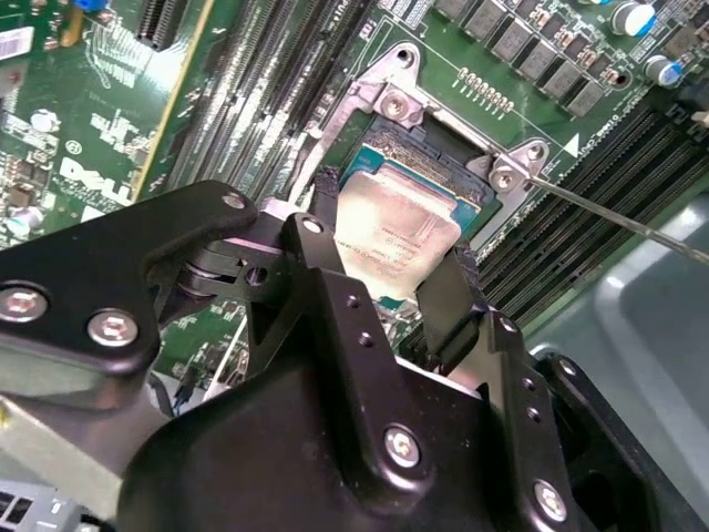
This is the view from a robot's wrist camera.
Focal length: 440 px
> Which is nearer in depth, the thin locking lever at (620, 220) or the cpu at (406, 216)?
The thin locking lever
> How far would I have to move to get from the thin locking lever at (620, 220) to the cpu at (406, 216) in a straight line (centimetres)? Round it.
6 cm
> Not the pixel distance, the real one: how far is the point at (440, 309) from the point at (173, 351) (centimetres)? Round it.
14 cm
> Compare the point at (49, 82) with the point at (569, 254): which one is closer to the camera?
The point at (49, 82)
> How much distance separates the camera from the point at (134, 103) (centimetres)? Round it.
15 cm
